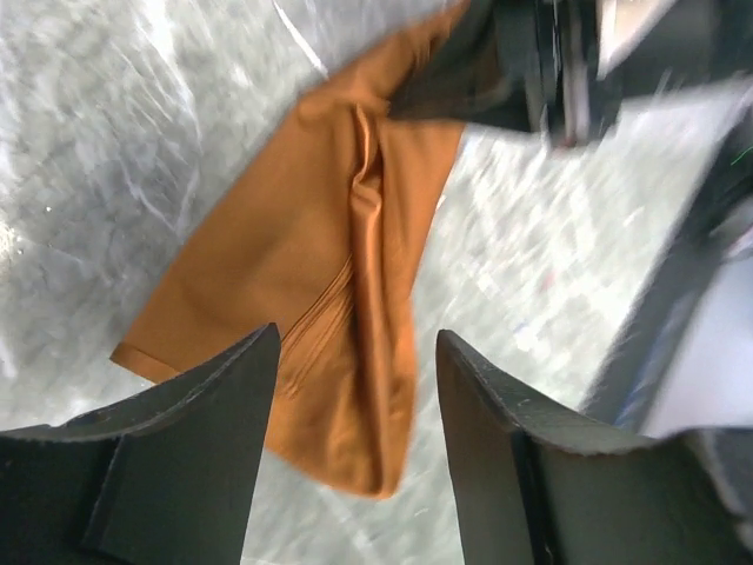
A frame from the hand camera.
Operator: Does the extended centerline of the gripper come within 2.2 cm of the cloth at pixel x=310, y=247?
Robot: nope
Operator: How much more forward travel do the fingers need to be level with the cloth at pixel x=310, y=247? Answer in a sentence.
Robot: The along-axis distance from the fingertips to the cloth at pixel x=310, y=247 works out to 3.2 in.
